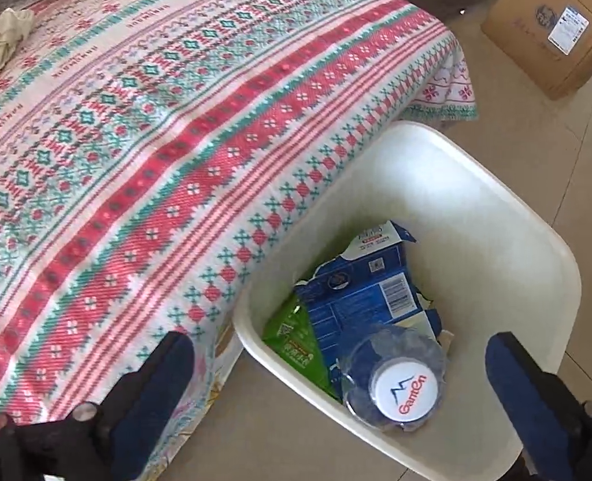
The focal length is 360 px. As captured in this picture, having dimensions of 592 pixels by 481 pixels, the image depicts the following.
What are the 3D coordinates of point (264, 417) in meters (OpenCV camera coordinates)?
(-0.045, 0.223, 0.410)

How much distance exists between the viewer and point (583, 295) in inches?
20.72

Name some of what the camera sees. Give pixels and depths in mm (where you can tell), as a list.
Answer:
- clear plastic bottle (392,377)
- white bin (538,243): 257 mm
- patterned cloth (122,133): 177 mm
- blue carton (359,289): 380 mm
- green wrapper (291,335): 369 mm

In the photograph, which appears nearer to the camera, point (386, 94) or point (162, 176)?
point (162, 176)

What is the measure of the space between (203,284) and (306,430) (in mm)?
346

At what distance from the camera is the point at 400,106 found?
0.224 metres

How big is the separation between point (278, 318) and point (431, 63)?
283 mm

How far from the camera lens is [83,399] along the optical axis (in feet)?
0.402

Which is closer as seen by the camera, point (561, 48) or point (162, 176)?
point (162, 176)

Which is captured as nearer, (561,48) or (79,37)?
(79,37)

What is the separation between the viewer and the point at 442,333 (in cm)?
37.9

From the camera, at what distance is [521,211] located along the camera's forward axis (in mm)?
253

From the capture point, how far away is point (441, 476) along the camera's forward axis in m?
0.165

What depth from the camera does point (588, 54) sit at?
595 mm

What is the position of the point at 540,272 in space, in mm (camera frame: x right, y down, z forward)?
(222, 30, 268)

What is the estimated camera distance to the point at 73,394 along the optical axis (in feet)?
0.403

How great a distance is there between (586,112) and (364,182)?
3.411 ft

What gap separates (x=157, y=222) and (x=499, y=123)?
30.64 inches
